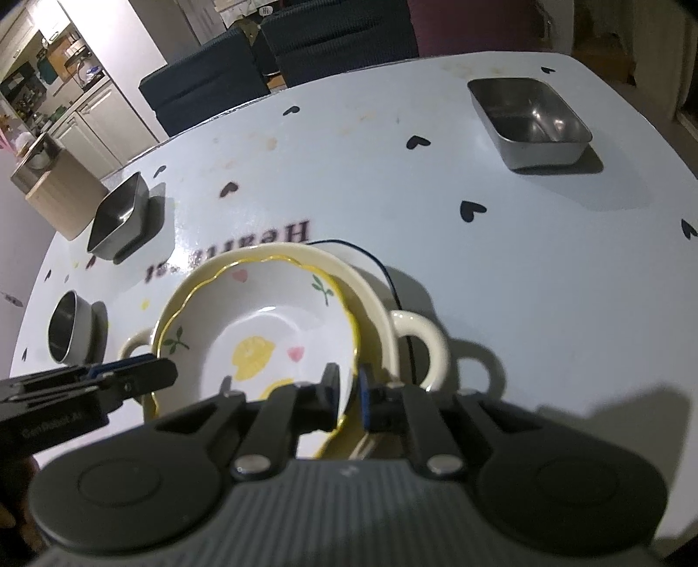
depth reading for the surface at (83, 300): 302 mm
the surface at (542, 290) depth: 209 mm
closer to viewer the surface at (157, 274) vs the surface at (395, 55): the surface at (157, 274)
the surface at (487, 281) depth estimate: 224 mm
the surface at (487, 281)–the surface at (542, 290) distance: 44 mm
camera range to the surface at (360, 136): 343 mm
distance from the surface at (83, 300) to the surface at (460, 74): 602 mm
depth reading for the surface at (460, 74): 371 mm
